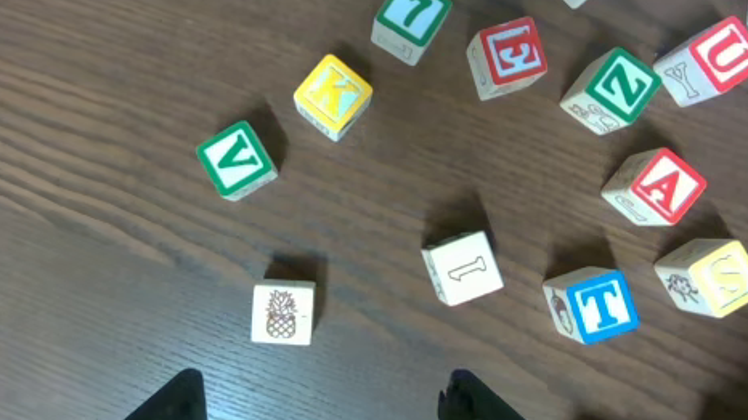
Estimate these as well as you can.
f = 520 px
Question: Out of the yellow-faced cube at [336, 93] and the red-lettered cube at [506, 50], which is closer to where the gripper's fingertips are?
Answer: yellow-faced cube

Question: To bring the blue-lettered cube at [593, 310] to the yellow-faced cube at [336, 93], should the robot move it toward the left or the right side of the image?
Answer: left

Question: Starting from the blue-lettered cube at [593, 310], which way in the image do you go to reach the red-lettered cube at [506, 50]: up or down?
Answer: up

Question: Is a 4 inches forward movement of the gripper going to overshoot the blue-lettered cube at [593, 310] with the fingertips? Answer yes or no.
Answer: no

